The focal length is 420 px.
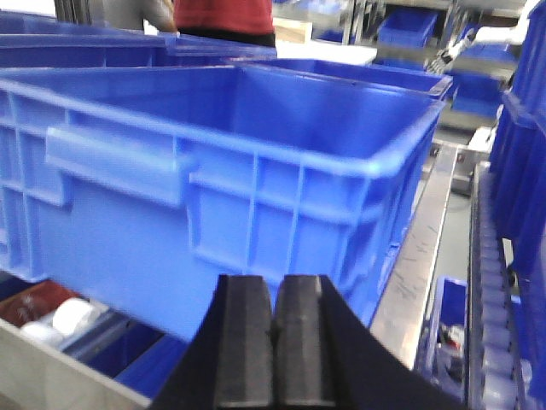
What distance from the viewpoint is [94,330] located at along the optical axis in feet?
1.094

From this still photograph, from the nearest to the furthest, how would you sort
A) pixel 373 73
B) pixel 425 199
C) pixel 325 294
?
pixel 325 294 → pixel 425 199 → pixel 373 73

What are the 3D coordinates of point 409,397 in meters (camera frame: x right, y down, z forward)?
(0.022, 0.033, 0.068)

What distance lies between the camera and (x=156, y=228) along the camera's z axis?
0.916ft

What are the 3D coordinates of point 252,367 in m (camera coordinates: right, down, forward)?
(-0.004, 0.033, 0.080)

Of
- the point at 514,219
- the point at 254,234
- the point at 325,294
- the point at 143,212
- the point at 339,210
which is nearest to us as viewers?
the point at 325,294

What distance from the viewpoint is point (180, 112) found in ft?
1.791

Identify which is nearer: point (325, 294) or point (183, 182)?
point (325, 294)

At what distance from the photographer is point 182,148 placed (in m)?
0.242

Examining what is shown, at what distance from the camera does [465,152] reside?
1039mm

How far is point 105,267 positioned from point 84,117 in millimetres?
113

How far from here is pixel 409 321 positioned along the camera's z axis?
13.68 inches

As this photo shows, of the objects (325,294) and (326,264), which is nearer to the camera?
(325,294)

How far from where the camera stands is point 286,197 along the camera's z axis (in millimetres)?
229

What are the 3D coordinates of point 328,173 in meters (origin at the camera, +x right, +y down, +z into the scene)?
(0.028, -0.008, 0.214)

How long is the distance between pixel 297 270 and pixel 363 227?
1.79 inches

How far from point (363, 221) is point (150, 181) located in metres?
0.121

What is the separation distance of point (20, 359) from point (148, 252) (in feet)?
0.335

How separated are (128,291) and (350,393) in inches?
10.80

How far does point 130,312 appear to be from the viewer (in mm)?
318

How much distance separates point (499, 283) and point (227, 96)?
433 millimetres

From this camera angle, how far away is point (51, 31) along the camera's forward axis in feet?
2.622

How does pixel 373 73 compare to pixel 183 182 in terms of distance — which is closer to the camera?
pixel 183 182
